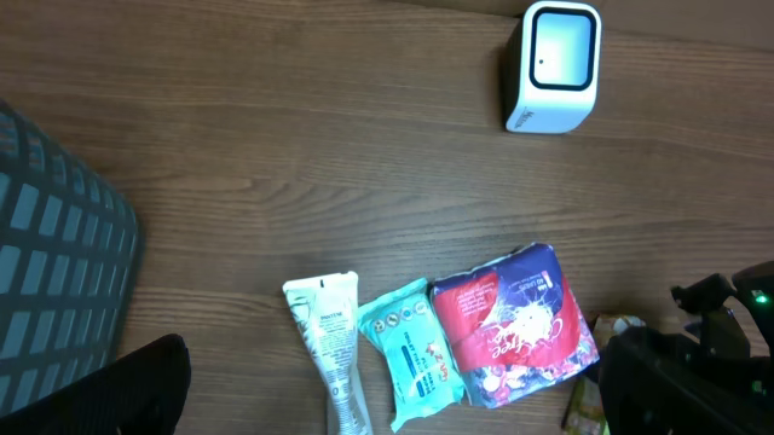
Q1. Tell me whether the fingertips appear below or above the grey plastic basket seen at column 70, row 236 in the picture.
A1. below

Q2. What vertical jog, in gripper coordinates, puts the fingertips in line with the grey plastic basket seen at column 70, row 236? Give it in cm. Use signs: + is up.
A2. -6.1

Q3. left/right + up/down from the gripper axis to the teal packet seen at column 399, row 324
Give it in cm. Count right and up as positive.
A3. (1.1, -19.0)

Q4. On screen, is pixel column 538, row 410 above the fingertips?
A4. no

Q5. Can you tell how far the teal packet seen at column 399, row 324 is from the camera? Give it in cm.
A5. 38.5

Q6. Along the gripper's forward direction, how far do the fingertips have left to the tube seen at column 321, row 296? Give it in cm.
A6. 23.2

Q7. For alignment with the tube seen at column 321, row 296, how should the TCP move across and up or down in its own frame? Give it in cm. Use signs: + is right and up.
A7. (-6.4, -15.8)

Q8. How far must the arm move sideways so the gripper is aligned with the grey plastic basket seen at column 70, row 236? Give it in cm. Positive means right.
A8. -22.8

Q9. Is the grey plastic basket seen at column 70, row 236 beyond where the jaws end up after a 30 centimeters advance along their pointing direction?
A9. no

